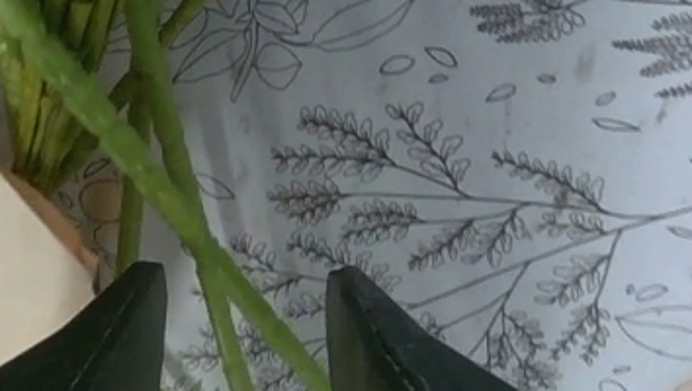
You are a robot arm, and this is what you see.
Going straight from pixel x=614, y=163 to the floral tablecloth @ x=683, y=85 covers 2.0 centimetres.
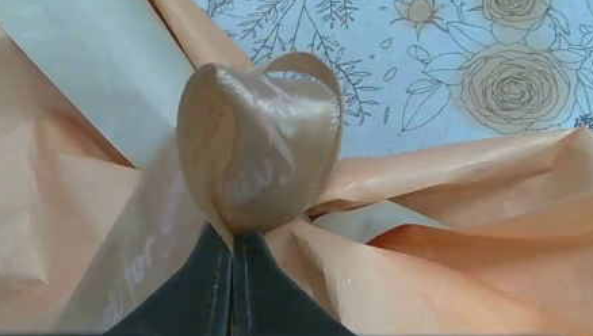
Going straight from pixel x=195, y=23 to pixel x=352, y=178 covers 7.3 centimetres.
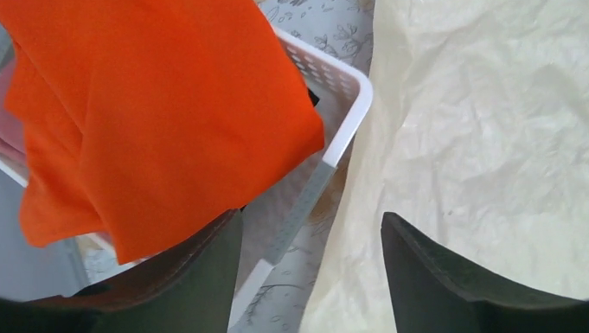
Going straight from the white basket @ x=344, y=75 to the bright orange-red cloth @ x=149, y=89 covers 13.4 centimetres.
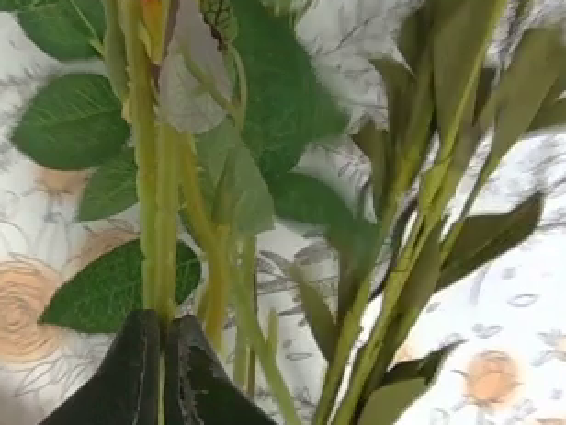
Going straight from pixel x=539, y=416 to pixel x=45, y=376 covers 18.3 centimetres.
